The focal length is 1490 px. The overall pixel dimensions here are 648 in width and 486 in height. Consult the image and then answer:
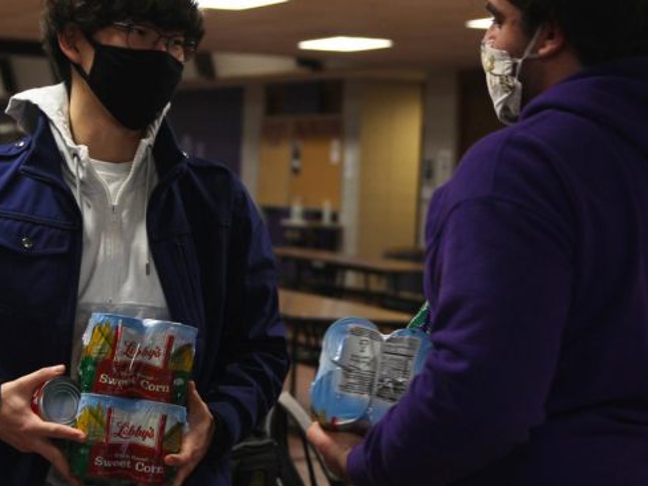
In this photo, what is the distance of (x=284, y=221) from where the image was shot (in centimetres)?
2021

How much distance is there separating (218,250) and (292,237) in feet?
57.9

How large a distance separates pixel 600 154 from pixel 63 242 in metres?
0.76

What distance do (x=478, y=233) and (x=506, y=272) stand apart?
0.06m

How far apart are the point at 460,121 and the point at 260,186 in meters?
4.49

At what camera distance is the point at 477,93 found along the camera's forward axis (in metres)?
17.7

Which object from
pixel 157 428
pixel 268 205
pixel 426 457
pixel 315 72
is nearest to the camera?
pixel 426 457

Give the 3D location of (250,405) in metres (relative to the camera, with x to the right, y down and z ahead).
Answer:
(-0.10, 0.23, 2.10)

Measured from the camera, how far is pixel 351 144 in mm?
19381

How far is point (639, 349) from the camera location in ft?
5.21

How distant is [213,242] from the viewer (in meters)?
2.12

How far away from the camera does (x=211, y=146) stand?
2296 centimetres

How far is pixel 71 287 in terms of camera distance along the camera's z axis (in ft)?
6.49

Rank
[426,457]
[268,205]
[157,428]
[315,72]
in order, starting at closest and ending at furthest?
[426,457] < [157,428] < [315,72] < [268,205]

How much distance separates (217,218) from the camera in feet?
6.95

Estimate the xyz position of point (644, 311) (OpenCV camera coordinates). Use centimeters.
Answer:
(34, 7, 159)

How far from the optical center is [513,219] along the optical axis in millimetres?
1531

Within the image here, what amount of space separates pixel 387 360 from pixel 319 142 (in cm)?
1830

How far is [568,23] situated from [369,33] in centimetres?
1275

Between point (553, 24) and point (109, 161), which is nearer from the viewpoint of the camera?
point (553, 24)

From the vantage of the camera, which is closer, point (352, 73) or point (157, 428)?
point (157, 428)

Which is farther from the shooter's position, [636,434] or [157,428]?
[157,428]

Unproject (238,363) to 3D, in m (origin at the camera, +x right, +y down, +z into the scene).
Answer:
(-0.13, 0.18, 2.17)
